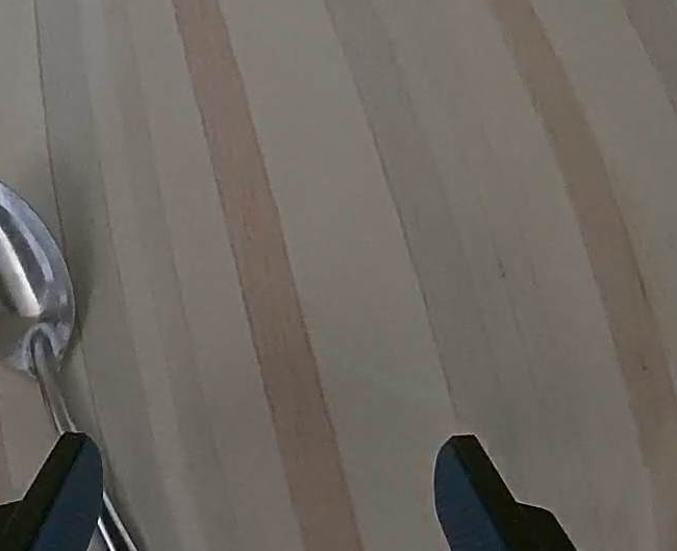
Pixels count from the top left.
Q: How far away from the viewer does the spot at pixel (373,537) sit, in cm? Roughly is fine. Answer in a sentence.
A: Seen from the camera, the spot at pixel (373,537) lies at a depth of 14cm.
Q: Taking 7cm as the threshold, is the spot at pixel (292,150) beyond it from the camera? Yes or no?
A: Yes.
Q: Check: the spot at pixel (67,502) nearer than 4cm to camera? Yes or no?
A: No.
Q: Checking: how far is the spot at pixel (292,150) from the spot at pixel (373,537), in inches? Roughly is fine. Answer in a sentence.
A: The distance from the spot at pixel (292,150) to the spot at pixel (373,537) is 4in.
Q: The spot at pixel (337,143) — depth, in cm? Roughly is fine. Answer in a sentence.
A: The spot at pixel (337,143) appears at a camera distance of 16cm.
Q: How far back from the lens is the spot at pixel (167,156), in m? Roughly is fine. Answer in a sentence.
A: The spot at pixel (167,156) has a depth from the camera of 0.16m.
